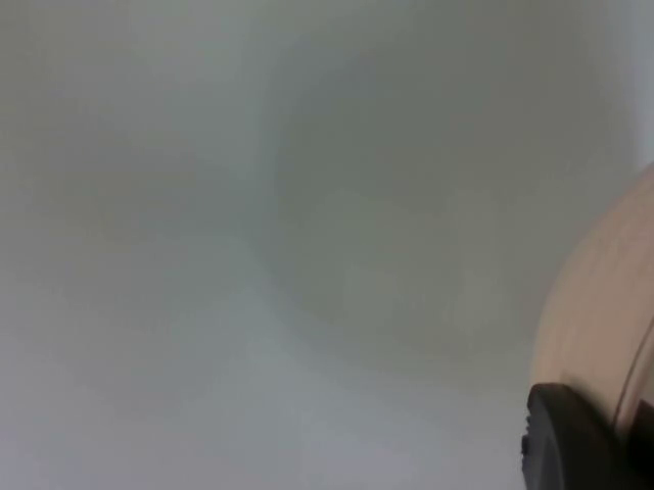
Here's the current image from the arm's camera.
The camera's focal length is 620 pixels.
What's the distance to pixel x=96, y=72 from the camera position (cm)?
18.2 centimeters

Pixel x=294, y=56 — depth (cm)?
19.8 centimeters

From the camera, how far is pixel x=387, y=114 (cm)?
20.9 centimeters

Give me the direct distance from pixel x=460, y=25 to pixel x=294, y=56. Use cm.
5.9 centimeters

